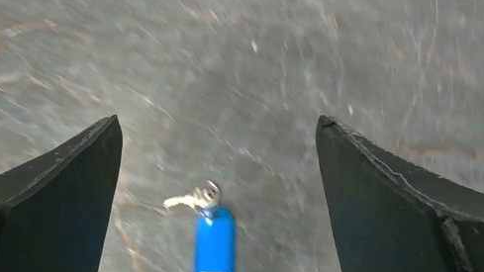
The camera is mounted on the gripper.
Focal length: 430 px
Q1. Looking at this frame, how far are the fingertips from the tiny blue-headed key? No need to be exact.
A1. around 5 in

